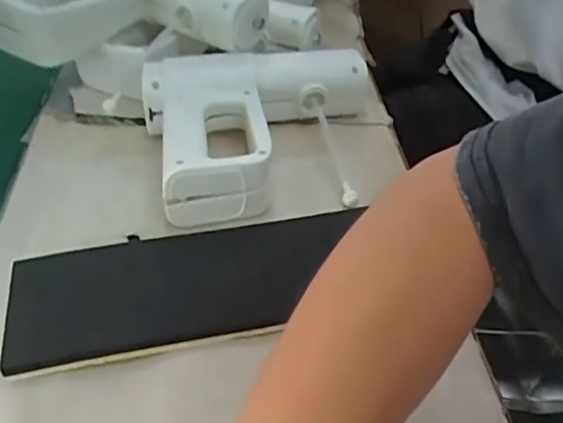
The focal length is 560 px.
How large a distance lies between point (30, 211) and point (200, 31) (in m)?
0.23

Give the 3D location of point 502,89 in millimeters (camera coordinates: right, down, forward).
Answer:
(311, -171, 785)

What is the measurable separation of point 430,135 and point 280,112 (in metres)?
0.40

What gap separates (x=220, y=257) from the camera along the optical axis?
0.42m

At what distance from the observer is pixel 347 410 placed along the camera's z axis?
9.47 inches

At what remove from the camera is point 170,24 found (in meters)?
0.55

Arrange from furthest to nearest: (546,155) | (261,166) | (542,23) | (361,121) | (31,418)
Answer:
1. (542,23)
2. (361,121)
3. (261,166)
4. (31,418)
5. (546,155)

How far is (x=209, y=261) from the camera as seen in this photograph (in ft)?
1.36

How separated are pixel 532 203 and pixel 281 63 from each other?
310mm

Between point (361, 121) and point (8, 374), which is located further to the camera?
point (361, 121)

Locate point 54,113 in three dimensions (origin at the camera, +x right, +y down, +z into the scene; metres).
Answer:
(-0.213, -0.092, 0.523)

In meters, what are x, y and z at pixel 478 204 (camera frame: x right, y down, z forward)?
(0.091, -0.003, 0.259)

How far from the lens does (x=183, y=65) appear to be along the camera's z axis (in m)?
0.49

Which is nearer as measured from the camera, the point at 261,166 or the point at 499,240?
the point at 499,240

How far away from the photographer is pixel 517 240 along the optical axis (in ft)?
0.84

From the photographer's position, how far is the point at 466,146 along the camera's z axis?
287 millimetres

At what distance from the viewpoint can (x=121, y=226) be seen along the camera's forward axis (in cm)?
42.5

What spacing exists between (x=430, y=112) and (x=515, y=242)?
0.59 meters

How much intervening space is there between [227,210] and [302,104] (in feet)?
0.47

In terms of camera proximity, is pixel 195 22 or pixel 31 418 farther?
pixel 195 22

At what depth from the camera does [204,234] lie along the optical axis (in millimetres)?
422

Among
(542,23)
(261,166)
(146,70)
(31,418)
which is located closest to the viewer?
(31,418)

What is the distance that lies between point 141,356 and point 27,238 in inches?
5.77
